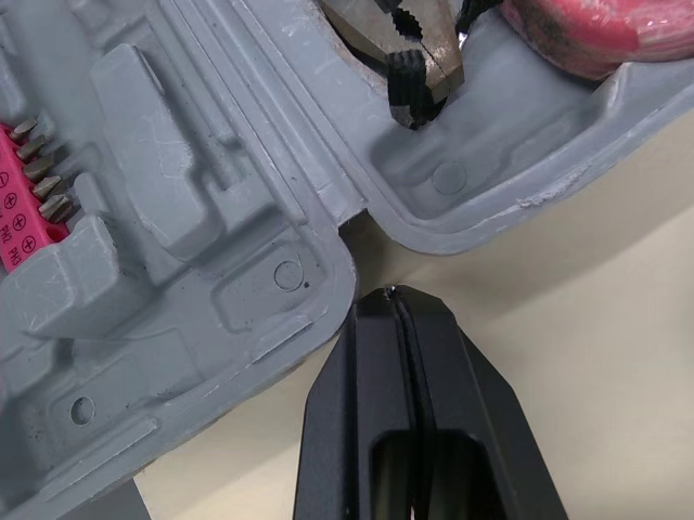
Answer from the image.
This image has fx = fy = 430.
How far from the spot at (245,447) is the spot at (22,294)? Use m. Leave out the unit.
0.073
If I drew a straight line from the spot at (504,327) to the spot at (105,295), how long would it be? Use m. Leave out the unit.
0.101
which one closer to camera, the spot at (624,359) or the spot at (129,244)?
spot at (624,359)
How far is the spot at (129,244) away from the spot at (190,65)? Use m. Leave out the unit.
0.052
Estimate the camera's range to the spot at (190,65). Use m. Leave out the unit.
0.117
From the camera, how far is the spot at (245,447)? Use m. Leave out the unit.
0.109
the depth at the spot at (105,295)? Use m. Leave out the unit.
0.110
